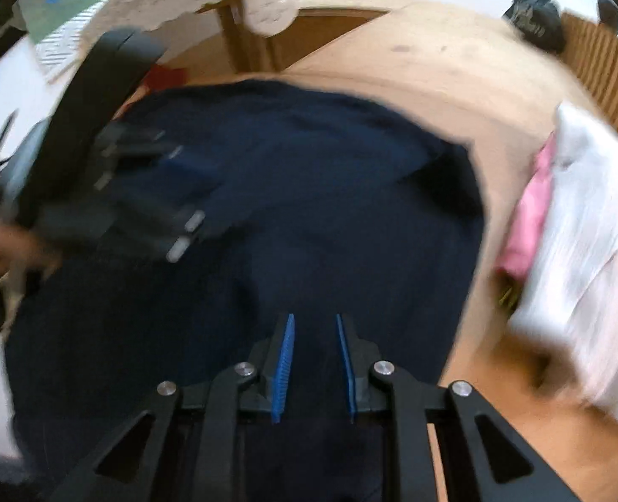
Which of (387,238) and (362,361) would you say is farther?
(387,238)

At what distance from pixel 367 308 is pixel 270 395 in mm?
67

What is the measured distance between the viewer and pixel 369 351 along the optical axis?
0.079 m

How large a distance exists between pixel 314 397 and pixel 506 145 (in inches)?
8.82

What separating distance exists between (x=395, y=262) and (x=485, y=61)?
38.4cm

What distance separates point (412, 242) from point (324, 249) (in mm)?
48

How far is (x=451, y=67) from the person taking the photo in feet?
0.735

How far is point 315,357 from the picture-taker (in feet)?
0.349

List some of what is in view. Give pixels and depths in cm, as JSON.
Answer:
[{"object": "shirt", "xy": [321, 205], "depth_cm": 14.5}]

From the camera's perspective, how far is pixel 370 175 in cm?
15.3

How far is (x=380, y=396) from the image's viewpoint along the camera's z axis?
2.41 inches

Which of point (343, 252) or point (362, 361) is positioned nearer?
point (362, 361)

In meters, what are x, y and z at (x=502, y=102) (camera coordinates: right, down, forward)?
(0.204, -0.157, 0.181)

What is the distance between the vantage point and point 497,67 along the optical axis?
22.9cm

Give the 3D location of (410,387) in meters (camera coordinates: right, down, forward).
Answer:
(0.027, 0.037, 0.059)

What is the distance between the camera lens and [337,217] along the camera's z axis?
0.462 feet

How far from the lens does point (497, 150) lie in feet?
0.490

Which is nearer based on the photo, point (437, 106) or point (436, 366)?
point (436, 366)
